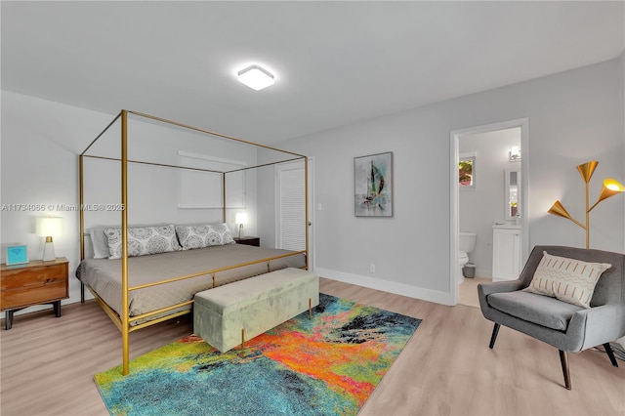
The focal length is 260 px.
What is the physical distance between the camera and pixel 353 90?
291 cm

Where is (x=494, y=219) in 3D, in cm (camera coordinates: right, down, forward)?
(298, 18, 426)

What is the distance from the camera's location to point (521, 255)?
273cm

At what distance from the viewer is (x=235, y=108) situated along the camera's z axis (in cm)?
341

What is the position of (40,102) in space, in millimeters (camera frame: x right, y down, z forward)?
(-3188, -1242, 3051)

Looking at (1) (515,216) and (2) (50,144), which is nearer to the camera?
(2) (50,144)

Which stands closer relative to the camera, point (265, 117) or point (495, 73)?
point (495, 73)

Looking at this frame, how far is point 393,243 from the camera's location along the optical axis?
368 centimetres

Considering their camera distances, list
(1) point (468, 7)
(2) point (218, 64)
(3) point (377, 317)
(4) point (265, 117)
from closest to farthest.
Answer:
(1) point (468, 7) → (2) point (218, 64) → (3) point (377, 317) → (4) point (265, 117)

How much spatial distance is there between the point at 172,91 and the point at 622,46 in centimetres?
416

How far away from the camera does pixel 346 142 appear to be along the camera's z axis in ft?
13.6

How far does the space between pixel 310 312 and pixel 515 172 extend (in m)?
3.87

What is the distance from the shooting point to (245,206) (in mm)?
5266

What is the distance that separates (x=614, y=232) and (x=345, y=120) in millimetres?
3134

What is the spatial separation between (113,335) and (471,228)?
16.7 ft

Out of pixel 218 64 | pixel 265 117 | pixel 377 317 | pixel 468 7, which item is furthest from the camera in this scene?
pixel 265 117

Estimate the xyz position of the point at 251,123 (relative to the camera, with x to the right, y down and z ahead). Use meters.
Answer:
(-0.94, -1.30, 4.02)

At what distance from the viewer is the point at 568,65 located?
242cm

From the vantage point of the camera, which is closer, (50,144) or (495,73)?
(495,73)

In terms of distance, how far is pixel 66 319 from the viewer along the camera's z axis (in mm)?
2791

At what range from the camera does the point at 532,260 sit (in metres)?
2.40

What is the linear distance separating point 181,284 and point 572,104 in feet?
13.0

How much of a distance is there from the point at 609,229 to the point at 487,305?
1.34 meters
